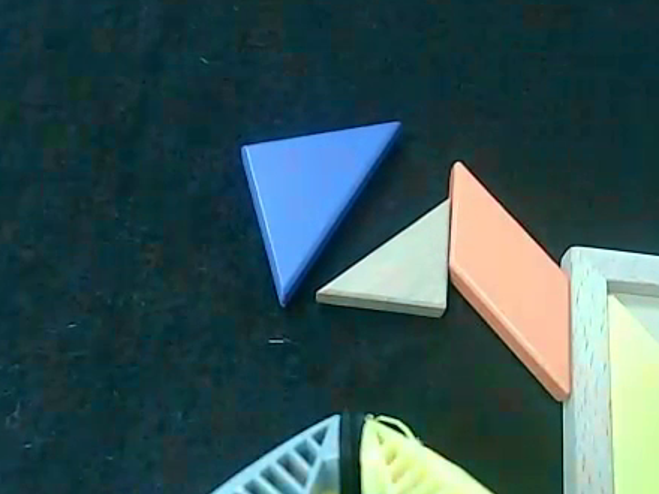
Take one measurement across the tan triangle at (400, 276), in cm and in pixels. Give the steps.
Actual span ≈ 2.3 cm
Edge pixels: (380, 247), (428, 316)
Span in the image = sqrt((428 - 380)^2 + (316 - 247)^2) = 84 px
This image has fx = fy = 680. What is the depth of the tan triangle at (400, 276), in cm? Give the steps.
Distance from the camera = focal length * actual span / span in the image = 680 * 2.3 / 84 = 18.6 cm
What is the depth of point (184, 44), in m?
0.209
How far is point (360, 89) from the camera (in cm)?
21.1
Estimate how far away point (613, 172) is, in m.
0.213
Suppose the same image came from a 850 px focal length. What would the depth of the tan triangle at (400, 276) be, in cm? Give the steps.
Distance from the camera = focal length * actual span / span in the image = 850 * 2.3 / 84 = 23.3 cm
